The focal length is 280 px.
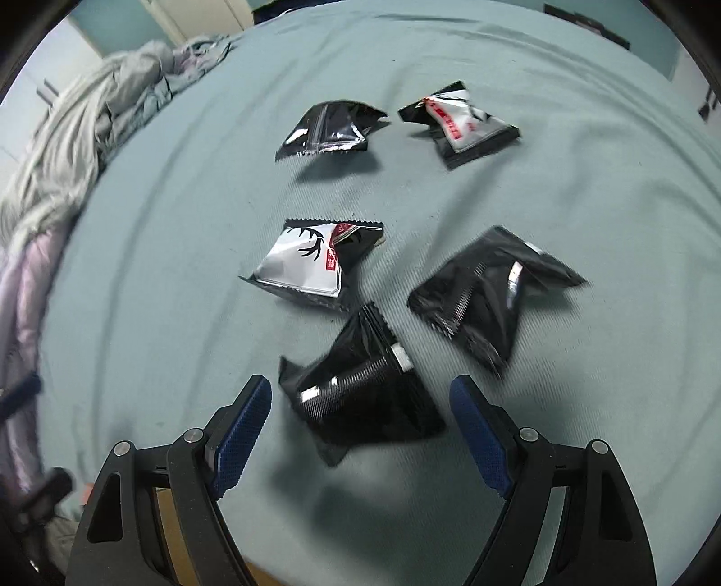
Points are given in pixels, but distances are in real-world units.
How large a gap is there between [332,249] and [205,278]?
0.10m

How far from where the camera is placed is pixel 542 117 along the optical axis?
13.0 cm

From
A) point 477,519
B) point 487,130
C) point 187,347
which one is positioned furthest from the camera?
point 187,347

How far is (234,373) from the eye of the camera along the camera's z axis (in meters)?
0.13

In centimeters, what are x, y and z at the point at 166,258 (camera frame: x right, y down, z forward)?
(-15.0, -3.6, 17.5)

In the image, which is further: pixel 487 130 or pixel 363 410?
pixel 487 130

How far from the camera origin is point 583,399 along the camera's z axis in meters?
0.09

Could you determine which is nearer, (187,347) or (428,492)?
(428,492)

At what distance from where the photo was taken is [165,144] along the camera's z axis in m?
0.25

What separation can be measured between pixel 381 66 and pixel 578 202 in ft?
0.67

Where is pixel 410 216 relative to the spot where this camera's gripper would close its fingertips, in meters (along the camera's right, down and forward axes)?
(0.024, -0.081, 0.003)

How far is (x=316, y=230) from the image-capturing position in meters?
0.11

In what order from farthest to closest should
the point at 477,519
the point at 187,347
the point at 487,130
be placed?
the point at 187,347 > the point at 487,130 > the point at 477,519

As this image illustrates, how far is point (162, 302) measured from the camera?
0.16m

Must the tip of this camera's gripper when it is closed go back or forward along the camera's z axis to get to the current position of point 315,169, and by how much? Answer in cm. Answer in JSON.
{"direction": "forward", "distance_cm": 2.8}

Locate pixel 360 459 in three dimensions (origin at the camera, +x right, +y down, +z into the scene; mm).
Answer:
(0, 67, 108)

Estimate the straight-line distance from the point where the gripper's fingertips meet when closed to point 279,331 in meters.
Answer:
0.05

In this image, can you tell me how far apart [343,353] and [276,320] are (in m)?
0.05

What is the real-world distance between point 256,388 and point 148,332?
13.1cm

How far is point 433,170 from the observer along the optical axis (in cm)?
13.7

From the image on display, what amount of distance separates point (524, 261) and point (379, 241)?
2.70 inches

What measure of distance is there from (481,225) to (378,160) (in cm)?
7.2

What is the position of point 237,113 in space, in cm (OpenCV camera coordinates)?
(-12.6, -19.8, 21.5)

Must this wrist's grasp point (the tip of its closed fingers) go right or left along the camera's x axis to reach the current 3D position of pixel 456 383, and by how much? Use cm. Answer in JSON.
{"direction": "right", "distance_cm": 3.6}

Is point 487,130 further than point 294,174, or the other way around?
point 294,174

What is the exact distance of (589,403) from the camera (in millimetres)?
87

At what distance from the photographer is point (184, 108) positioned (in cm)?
28.7
